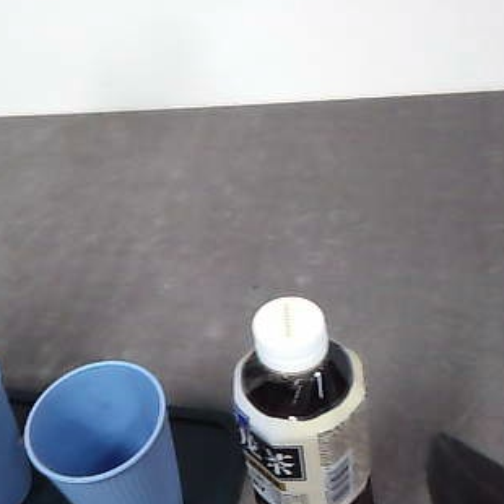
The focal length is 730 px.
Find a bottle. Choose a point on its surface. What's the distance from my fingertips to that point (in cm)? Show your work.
Where the fingertips would meet: at (183, 459), depth ≈ 12.3 cm
Bottle: at (299, 391), depth ≈ 31.4 cm
Ahead = object depth − fingertip depth = 31.4 − 12.3 = 19.1 cm
Right of the fingertips ≈ 5.2 cm
Down from the fingertips ≈ 1.6 cm
Total distance = √(ahead² + right² + down²) = √(19.1² + 5.2² + 1.6²) = 19.9 cm
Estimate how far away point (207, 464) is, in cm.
49.9
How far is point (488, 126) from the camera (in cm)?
69.9
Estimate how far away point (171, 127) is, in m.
0.814
